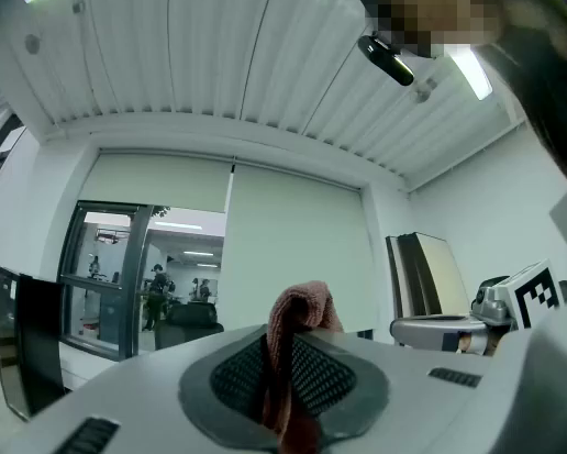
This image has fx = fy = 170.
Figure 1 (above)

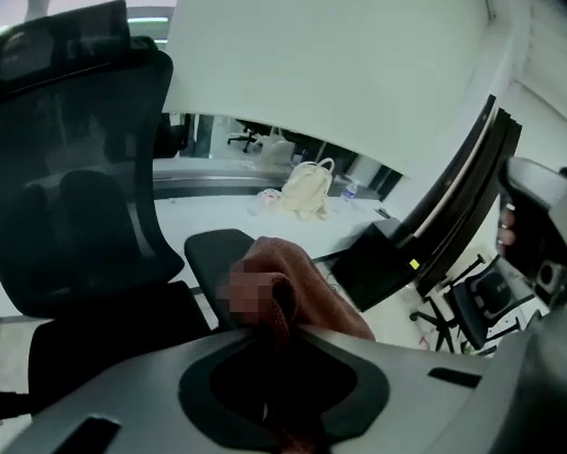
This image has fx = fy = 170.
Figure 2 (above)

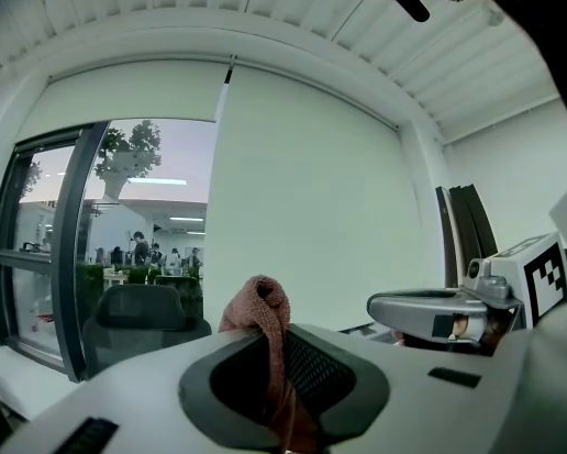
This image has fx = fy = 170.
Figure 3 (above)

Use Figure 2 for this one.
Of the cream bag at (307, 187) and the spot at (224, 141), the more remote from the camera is the spot at (224, 141).
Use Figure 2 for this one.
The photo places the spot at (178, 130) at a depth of 3.2 feet.
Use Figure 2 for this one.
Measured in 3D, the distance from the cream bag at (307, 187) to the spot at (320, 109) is 1.1 feet.
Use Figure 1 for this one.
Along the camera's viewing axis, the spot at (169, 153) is 5.2 feet out.
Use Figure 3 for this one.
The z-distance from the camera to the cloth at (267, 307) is 0.3 feet.
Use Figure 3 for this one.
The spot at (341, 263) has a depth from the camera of 3.0 feet.
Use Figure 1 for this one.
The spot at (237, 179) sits 5.7 feet from the camera.
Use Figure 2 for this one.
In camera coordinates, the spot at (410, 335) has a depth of 3.2 feet.
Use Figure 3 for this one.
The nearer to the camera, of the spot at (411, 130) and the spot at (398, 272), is the spot at (398, 272).
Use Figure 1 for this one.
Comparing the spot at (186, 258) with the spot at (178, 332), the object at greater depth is the spot at (186, 258).
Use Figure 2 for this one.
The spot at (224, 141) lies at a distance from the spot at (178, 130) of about 4.9 feet.
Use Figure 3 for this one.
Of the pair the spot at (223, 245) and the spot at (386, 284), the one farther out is the spot at (386, 284).
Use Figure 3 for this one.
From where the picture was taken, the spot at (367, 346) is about 0.2 feet away.
